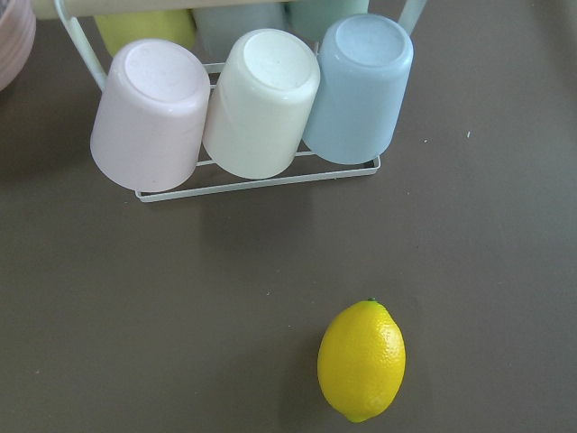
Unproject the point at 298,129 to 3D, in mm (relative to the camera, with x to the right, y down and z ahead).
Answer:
(7, -60, 282)

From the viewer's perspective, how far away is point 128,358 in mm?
352

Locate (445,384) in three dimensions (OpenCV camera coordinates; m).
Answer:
(0.137, 0.145, 0.367)

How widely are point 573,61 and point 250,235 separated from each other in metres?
0.409

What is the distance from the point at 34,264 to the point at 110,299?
0.242ft

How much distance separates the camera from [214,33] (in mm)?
322

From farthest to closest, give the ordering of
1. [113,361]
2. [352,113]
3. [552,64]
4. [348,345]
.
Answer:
[552,64] > [113,361] > [348,345] > [352,113]

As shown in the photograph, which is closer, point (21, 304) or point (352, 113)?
point (352, 113)

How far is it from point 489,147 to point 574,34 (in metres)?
0.187

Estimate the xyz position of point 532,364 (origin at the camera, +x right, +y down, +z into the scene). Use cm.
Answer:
(22.0, 13.2, 37.7)

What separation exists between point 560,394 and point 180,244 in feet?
1.201

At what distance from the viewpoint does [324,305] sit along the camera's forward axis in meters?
0.376

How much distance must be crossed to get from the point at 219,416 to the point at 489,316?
0.840ft

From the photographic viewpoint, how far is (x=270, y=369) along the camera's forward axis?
359mm

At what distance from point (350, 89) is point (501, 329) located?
0.269 meters

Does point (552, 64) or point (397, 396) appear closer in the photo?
point (397, 396)

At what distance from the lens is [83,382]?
1.130 feet

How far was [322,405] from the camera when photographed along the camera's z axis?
354mm

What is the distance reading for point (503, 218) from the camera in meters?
0.411

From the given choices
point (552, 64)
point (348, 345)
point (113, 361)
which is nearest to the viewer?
point (348, 345)

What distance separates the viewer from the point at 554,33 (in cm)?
47.2

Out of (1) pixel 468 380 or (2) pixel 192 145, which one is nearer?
(2) pixel 192 145

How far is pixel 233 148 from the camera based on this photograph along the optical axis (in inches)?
11.23
